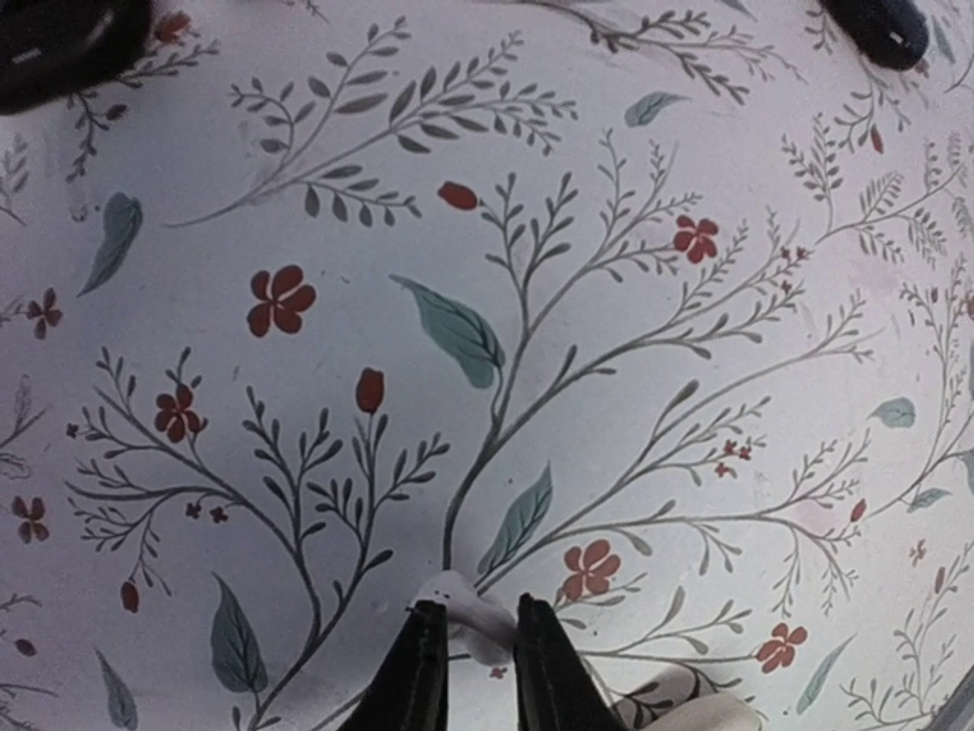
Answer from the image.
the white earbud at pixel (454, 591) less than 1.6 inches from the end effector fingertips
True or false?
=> true
